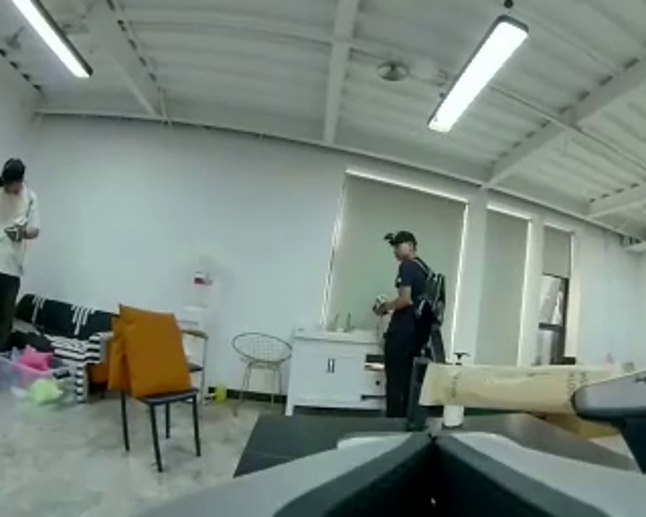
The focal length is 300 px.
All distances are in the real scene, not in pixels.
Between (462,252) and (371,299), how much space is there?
128.7cm

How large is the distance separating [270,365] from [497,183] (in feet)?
10.716

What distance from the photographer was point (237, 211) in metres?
3.394

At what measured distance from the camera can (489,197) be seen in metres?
3.557

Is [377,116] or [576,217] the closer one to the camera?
[377,116]

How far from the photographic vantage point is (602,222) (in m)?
3.192

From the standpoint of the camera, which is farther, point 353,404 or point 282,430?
point 353,404

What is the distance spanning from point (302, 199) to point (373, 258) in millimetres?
1010

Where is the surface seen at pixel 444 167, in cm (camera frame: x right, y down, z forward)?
(134.0, -108.9, 328.5)

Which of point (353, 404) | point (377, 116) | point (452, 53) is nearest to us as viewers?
point (452, 53)

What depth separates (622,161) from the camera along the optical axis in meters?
2.157

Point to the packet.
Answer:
(515,386)

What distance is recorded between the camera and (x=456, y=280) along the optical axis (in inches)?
135.56

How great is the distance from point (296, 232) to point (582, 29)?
3056mm

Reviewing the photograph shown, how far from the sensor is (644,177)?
2.190 metres

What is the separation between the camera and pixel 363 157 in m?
3.583

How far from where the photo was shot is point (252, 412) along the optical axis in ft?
9.111

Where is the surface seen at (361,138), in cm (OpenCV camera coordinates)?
(37.1, -132.1, 331.6)
